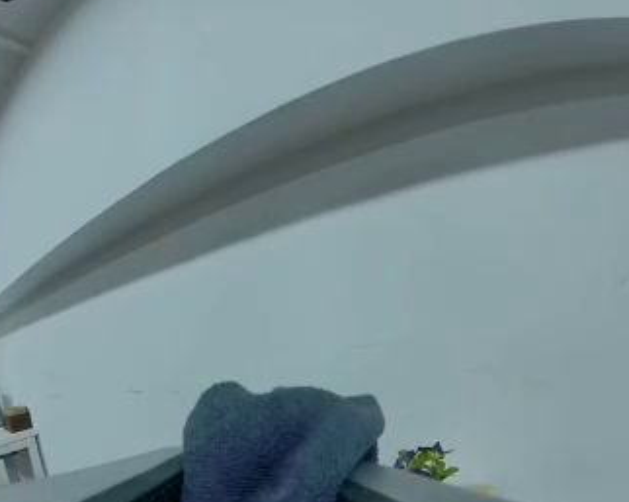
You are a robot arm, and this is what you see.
Pixel (215, 88) — depth?
55.8 cm
Which has the larger depth value, pixel (141, 376) or pixel (313, 43)?
pixel (141, 376)
How much further away from here is pixel (26, 225) than pixel (280, 315)?
22.1 cm
is the camera less than 70 cm away from pixel (522, 383)
yes
How long would a straight line from pixel (522, 383) to pixel (141, 376) be?
93.6 cm
